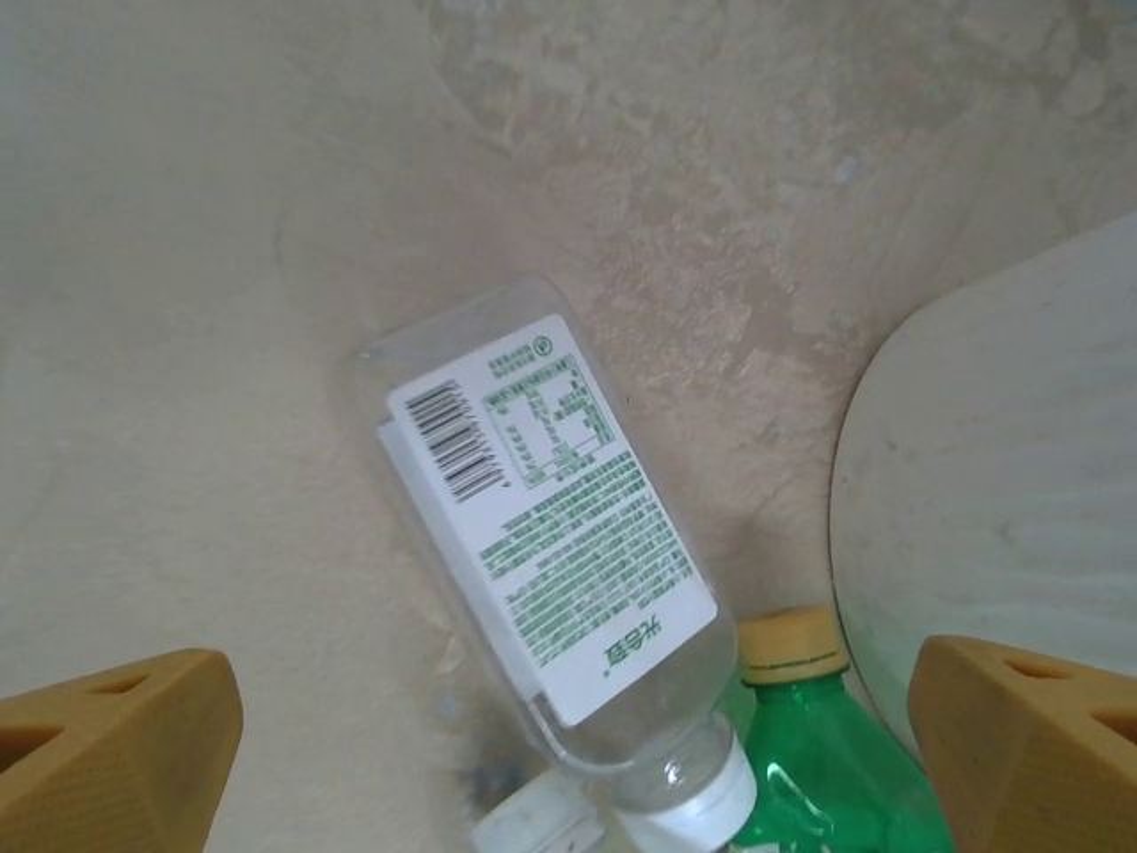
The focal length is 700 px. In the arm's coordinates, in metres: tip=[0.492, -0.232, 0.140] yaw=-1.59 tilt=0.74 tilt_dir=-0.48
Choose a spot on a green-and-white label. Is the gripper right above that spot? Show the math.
Green-and-white label: pixel (551, 525)
Going straight down, the gripper lands at: (413, 611)
Error right in the picture ≈ 0.026 m
Error up in the picture ≈ 0.023 m
Picture right, in the arm's axes = (cos(yaw), sin(yaw)) = (cos(-1.59), sin(-1.59)) = (-0.019, -1.000)
Picture up, in the arm's axes = (-sin(yaw), cos(yaw)) = (1.000, -0.019)
Move = error right · picture right + error up · picture up = 0.026 · (-0.019, -1.000) + 0.023 · (1.000, -0.019) = (0.023, -0.026) m
Goal = tip + move = (0.492, -0.232) + (0.023, -0.026) = (0.515, -0.258) m
Length of the move = √(0.023² + (-0.026)²) = 0.035 m
Lined up (within 0.02 m)? 0.035 ≥ 0.02, so no
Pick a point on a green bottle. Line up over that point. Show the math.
Green bottle: pixel (842, 789)
Going straight down, the gripper lands at: (413, 611)
Error right in the picture ≈ 0.110 m
Error up in the picture ≈ -0.047 m
Picture right, in the arm's axes = (cos(yaw), sin(yaw)) = (cos(-1.59), sin(-1.59)) = (-0.019, -1.000)
Picture up, in the arm's axes = (-sin(yaw), cos(yaw)) = (1.000, -0.019)
Move = error right · picture right + error up · picture up = 0.110 · (-0.019, -1.000) + (-0.047) · (1.000, -0.019) = (-0.049, -0.109) m
Goal = tip + move = (0.492, -0.232) + (-0.049, -0.109) = (0.443, -0.341) m
Length of the move = √((-0.049)² + (-0.109)²) = 0.120 m
Lined up before moving (within 0.02 m)? 0.120 ≥ 0.02, so no
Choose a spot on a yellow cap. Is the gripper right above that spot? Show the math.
Yellow cap: pixel (791, 644)
Going straight down, the gripper lands at: (413, 611)
Error right in the picture ≈ 0.103 m
Error up in the picture ≈ -0.009 m
Picture right, in the arm's axes = (cos(yaw), sin(yaw)) = (cos(-1.59), sin(-1.59)) = (-0.019, -1.000)
Picture up, in the arm's axes = (-sin(yaw), cos(yaw)) = (1.000, -0.019)
Move = error right · picture right + error up · picture up = 0.103 · (-0.019, -1.000) + (-0.009) · (1.000, -0.019) = (-0.011, -0.103) m
Goal = tip + move = (0.492, -0.232) + (-0.011, -0.103) = (0.481, -0.335) m
Length of the move = √((-0.011)² + (-0.103)²) = 0.104 m
Lined up (within 0.02 m)? 0.104 ≥ 0.02, so no
